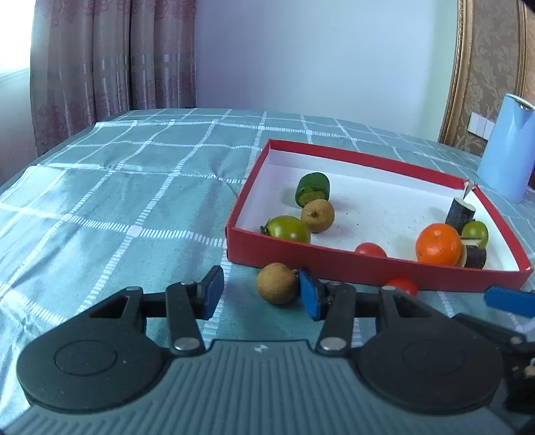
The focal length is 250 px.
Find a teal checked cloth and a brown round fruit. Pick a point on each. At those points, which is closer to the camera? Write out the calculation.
Teal checked cloth: pixel (117, 201), depth: about 23.5 cm
Brown round fruit: pixel (277, 283), depth: about 14.0 cm
Depths: 14.0 < 23.5
Answer: brown round fruit
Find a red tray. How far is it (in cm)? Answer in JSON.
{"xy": [368, 266], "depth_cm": 15.8}
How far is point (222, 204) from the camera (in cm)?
24.4
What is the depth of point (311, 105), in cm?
106.0
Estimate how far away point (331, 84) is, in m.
0.98
